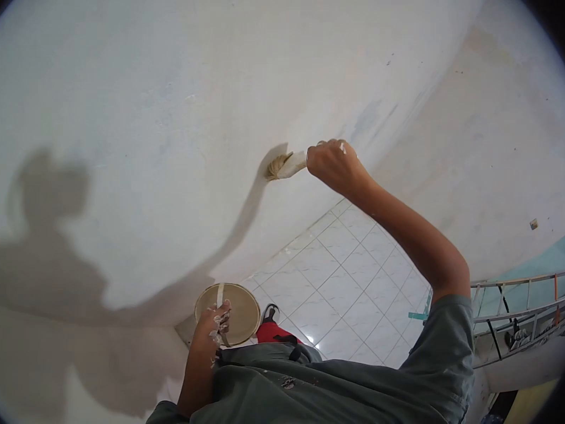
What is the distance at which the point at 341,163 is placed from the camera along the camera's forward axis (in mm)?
313

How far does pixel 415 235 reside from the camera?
0.295m

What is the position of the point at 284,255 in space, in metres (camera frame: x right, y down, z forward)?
(0.017, 0.329, 1.614)

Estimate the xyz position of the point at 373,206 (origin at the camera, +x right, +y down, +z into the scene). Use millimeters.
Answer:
(138, -9, 311)

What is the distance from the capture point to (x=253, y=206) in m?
0.553

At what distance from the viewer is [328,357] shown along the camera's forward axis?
1355mm

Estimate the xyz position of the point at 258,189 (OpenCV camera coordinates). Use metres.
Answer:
(-0.055, -0.051, 0.487)

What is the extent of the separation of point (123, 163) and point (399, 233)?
37.8cm

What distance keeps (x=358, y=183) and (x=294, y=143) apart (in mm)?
188

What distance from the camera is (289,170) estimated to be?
41.3cm

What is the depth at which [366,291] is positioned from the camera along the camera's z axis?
5.416ft

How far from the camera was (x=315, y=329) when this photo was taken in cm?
139.4

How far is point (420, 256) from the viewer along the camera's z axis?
0.298 metres

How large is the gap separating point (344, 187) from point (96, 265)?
40.2 centimetres

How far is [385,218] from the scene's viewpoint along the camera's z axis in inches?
12.15
